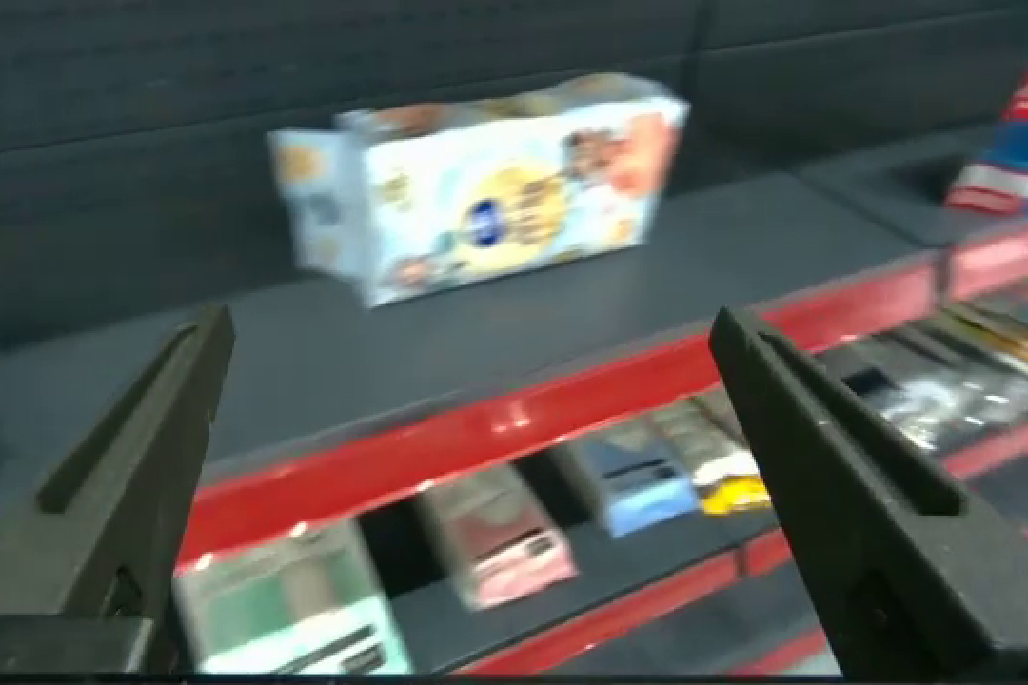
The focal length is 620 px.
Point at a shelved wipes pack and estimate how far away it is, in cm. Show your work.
Location: (480, 181)
Edges: (472, 101), (513, 272)
Apparent size = sqrt((513 - 472)^2 + (272 - 101)^2) = 176 px
Real size ≈ 11.1 cm
Depth = focal length * real size / apparent size = 620 * 11.1 / 176 = 39.1 cm
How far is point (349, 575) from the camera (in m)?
0.628
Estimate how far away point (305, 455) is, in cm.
33.2
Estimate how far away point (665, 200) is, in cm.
51.5
